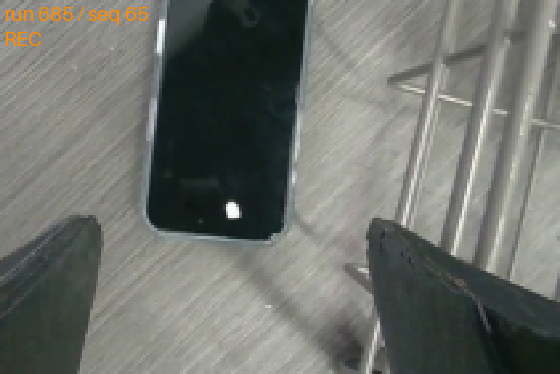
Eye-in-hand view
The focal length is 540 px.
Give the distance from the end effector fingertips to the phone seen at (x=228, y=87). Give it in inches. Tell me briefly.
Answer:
roughly 5.2 in
